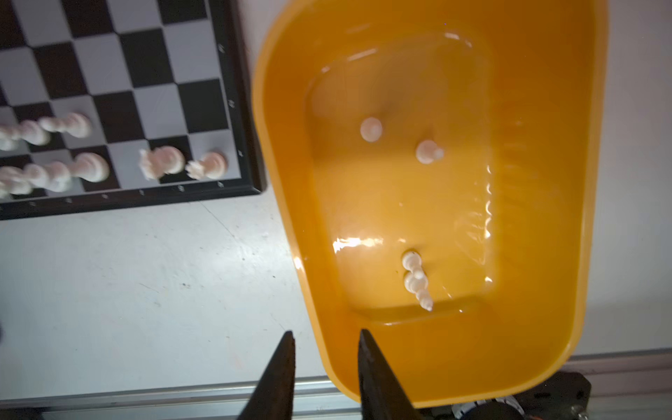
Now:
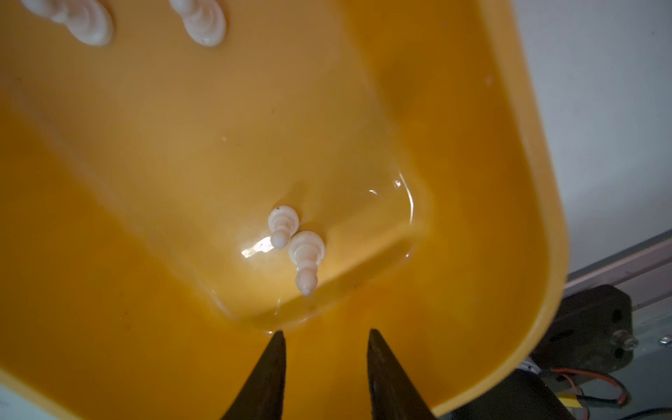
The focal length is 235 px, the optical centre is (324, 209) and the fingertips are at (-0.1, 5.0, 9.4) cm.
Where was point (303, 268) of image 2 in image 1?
[421, 292]
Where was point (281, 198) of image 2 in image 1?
[413, 247]
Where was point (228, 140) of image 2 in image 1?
[402, 206]
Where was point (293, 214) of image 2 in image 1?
[420, 259]
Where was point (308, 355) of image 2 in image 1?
[394, 345]
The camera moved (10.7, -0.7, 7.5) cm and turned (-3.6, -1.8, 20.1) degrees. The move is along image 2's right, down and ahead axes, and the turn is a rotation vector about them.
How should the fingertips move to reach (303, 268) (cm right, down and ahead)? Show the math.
Match in image 1: (421, 292)
Lens distortion: small
Corrected for the turn = (421, 292) rotated by (3.6, 1.8, -20.1) degrees = (448, 238)
Disparity in x = 448 − 303 = 145 px
Pixels from centre = 448 − 324 = 124 px
Depth = (focal length × move right − pixels from centre × move ahead) / disparity = (235 × 10.7 − 124 × 7.5) / 145 = (2514.5 − 930) / 145 = 1584.5 / 145 = 10.9 cm
Right of the camera = (x − centre x) × depth / focal length = (303 − 324) × 10.9 / 235 = -1.0 cm
Down from the camera = (y − centre y) × depth / focal length = (268 − 209) × 10.9 / 235 = 2.7 cm
Offset = (right, down, depth) − fingertips = (-1.0, 2.7, 10.9) − (-0.1, 5.0, 9.4) = (-0.9, -2.3, 1.5) cm
Would the fingertips close on that exact spot? no
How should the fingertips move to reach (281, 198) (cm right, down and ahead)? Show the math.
Match in image 1: (413, 247)
Lens distortion: small
Corrected for the turn = (413, 247) rotated by (3.6, 1.8, -20.1) degrees = (426, 198)
Disparity in x = 426 − 281 = 145 px
Pixels from centre = 426 − 324 = 102 px
Depth = (focal length × move right − pixels from centre × move ahead) / disparity = (235 × 10.7 − 102 × 7.5) / 145 = (2514.5 − 765) / 145 = 1749.5 / 145 = 12.1 cm
Right of the camera = (x − centre x) × depth / focal length = (281 − 324) × 12.1 / 235 = -2.2 cm
Down from the camera = (y − centre y) × depth / focal length = (198 − 209) × 12.1 / 235 = -0.6 cm
Offset = (right, down, depth) − fingertips = (-2.2, -0.6, 12.1) − (-0.1, 5.0, 9.4) = (-2.1, -5.6, 2.7) cm
Would the fingertips close on that exact spot? no
